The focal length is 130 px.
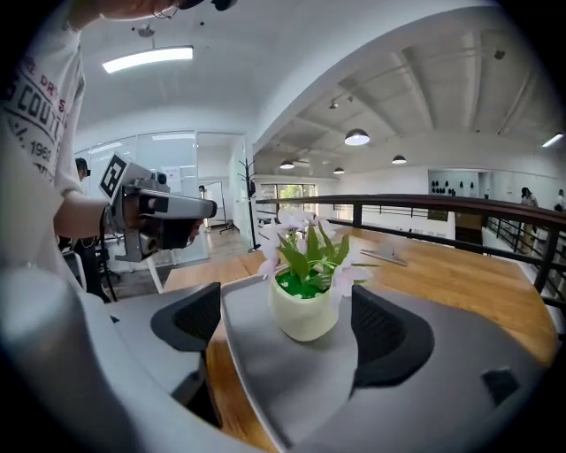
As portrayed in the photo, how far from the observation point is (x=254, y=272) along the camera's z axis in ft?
1.333

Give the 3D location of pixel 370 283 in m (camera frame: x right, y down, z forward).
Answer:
(0.217, 0.150, 0.286)

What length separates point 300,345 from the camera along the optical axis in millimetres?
156

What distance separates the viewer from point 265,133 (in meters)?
2.013

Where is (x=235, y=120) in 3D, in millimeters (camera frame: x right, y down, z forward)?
(-945, -2033, 2176)

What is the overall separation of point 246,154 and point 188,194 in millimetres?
1293

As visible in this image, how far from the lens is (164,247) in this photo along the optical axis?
171 mm

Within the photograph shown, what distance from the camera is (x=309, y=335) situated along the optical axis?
15.2 cm

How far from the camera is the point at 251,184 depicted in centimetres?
233.9

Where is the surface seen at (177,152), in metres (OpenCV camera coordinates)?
(-1.848, -1.239, 1.804)

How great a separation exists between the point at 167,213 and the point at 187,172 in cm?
253.7

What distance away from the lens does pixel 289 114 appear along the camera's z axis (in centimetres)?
150.2

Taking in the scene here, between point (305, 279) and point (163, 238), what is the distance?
225 millimetres

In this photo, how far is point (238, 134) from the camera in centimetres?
225.2

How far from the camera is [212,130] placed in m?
2.005
